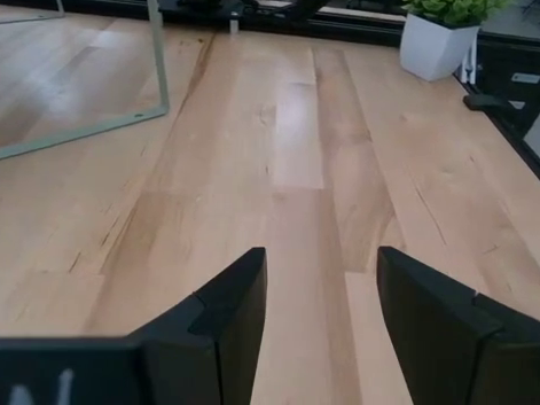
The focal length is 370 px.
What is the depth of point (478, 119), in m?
0.41
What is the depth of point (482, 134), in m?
0.38
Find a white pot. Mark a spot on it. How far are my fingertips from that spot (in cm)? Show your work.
Where the fingertips would meet: at (325, 266), depth ≈ 11.0 cm
White pot: at (433, 47), depth ≈ 44.6 cm
Ahead = object depth - fingertip depth = 44.6 - 11.0 = 33.6 cm
Right of the fingertips ≈ 16.3 cm
Down from the fingertips ≈ -20.5 cm
Distance = √(ahead² + right² + down²) = √(33.6² + 16.3² + (-20.5)²) = 42.6 cm
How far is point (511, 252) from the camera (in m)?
0.26
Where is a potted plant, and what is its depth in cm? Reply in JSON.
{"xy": [446, 14], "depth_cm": 42.1}
